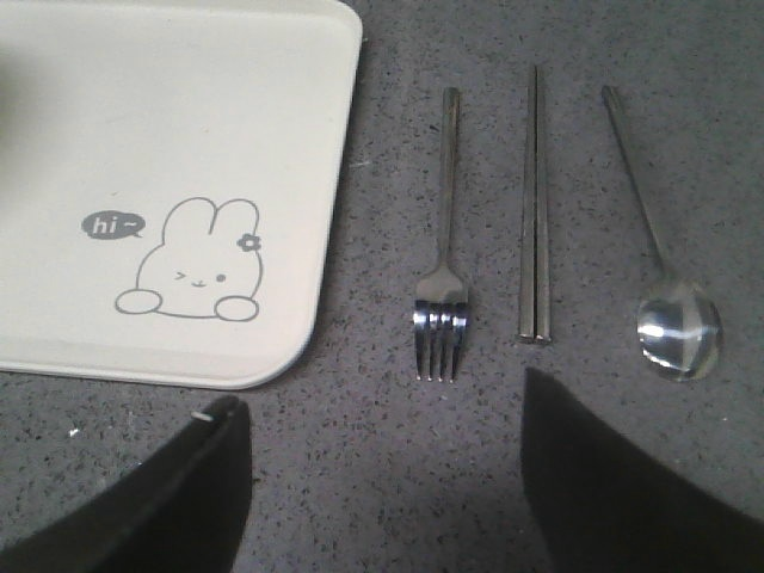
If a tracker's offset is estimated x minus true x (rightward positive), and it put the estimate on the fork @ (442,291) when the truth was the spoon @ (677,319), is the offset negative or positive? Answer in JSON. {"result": "negative"}
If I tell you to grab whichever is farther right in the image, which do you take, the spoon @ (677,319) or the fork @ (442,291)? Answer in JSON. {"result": "the spoon"}
